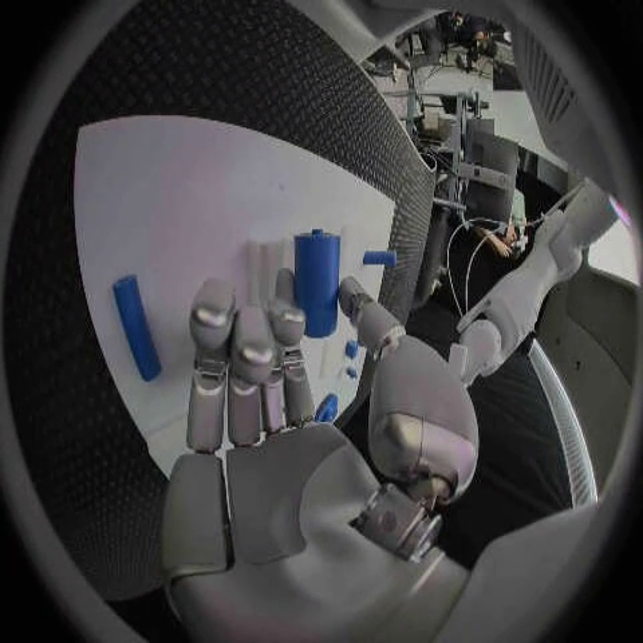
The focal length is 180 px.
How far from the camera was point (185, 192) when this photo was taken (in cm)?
8.0

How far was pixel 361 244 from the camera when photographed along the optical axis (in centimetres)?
23.8

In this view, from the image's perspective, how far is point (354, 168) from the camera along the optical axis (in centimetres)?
18.6

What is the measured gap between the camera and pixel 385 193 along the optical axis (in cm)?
25.7

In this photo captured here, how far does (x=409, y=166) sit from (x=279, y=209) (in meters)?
0.342

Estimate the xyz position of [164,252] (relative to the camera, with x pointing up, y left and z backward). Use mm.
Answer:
(33, 91, -82)

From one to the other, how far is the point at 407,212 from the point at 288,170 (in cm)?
34.6

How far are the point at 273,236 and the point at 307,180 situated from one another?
53 mm

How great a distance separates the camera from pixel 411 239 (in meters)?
0.440

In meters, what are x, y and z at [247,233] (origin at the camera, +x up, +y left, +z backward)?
(0.051, 0.051, -0.121)

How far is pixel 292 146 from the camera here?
0.121 m

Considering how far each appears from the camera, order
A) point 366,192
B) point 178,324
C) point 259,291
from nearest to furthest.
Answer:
1. point 178,324
2. point 259,291
3. point 366,192

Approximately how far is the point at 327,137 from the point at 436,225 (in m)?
1.478

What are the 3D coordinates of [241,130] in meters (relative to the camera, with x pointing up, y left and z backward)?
(0.103, 0.050, -0.090)

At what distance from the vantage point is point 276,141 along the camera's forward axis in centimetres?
11.0

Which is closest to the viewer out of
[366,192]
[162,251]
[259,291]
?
[162,251]

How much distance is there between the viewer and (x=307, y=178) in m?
0.142

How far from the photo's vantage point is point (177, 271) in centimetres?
9.2

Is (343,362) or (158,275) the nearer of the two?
(158,275)

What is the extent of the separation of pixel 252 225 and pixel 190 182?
2.00 inches

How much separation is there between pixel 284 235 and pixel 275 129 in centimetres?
7.1

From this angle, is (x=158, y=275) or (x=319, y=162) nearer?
(x=158, y=275)

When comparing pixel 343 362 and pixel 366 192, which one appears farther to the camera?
pixel 343 362
